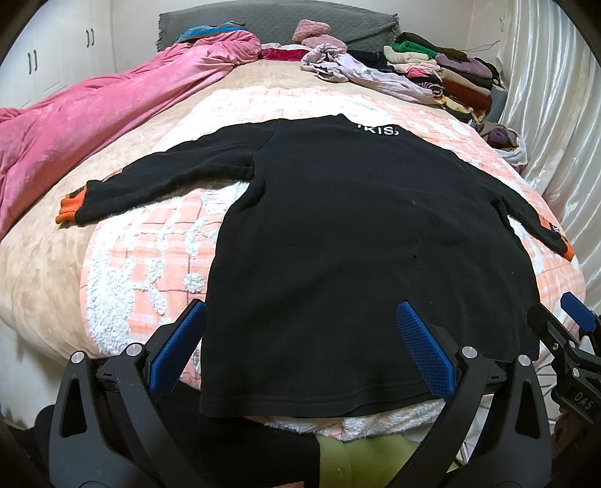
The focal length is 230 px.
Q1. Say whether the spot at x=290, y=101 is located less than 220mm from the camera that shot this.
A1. No

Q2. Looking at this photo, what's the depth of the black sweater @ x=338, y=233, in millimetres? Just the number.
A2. 219

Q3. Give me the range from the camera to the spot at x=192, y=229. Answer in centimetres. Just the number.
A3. 21.8

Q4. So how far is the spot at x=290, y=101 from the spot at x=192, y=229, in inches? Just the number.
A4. 18.4

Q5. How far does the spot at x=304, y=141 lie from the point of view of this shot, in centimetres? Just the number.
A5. 33.0

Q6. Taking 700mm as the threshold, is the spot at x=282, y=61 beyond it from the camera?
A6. Yes

